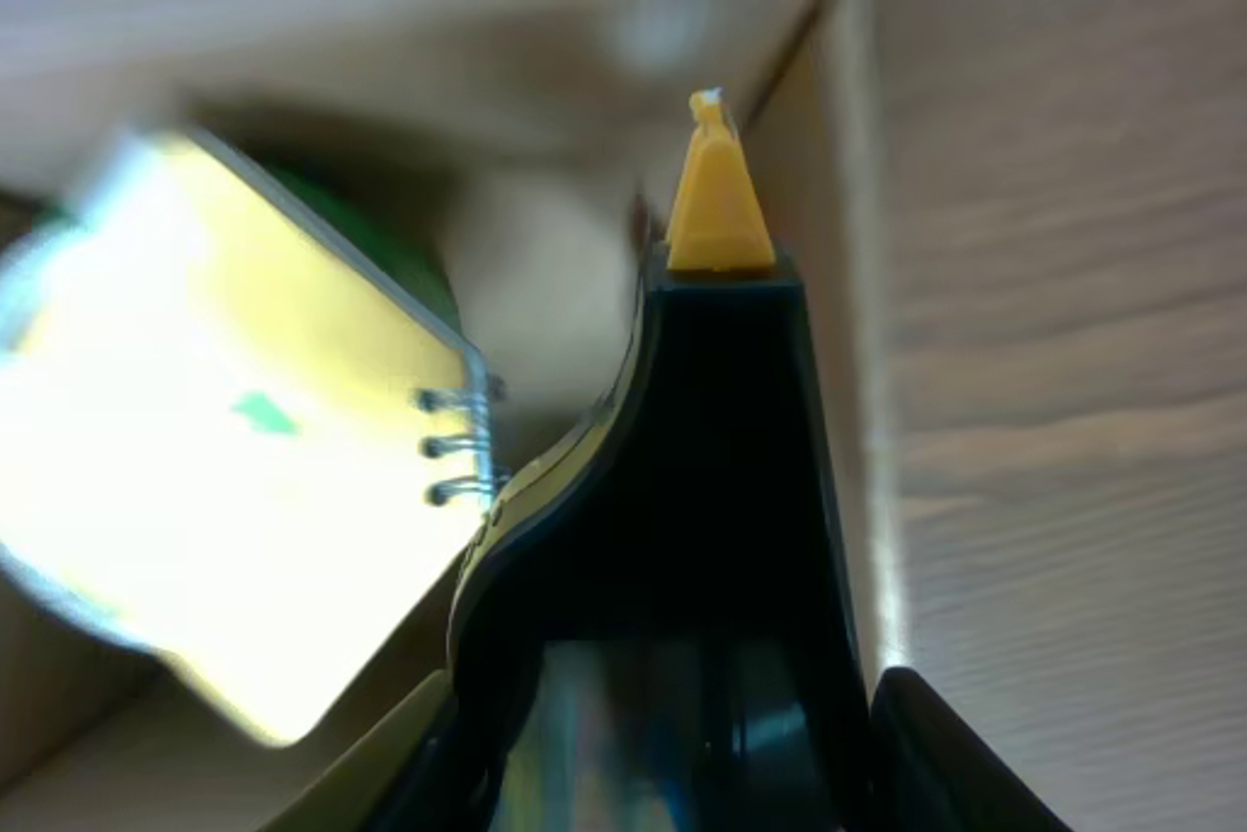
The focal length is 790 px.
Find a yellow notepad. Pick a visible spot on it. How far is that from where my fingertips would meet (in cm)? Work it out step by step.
Where the fingertips would meet: pixel (650, 717), depth ≈ 9.5 cm
Yellow notepad: pixel (192, 464), depth ≈ 13.3 cm
Forward = object depth − fingertip depth = 13.3 − 9.5 = 3.8 cm
Right of the fingertips ≈ -7.8 cm
Down from the fingertips ≈ -2.9 cm
Distance = √(forward² + right² + down²) = √(3.8² + (-7.8)² + (-2.9)²) = 9.1 cm
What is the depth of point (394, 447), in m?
0.13
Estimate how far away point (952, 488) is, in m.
0.24
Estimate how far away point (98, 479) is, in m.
0.13
